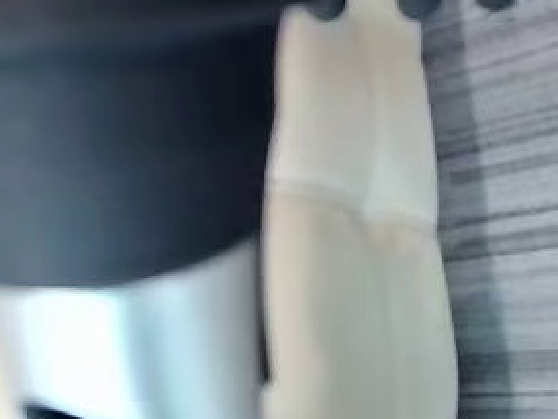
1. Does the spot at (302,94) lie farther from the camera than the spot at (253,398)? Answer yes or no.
Yes.
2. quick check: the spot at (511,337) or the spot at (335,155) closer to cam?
The spot at (335,155).
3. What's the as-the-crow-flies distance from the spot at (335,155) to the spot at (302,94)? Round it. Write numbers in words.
Two inches.
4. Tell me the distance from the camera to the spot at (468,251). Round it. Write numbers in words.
Twenty-six inches.
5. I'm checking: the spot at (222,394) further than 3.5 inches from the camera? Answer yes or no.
No.
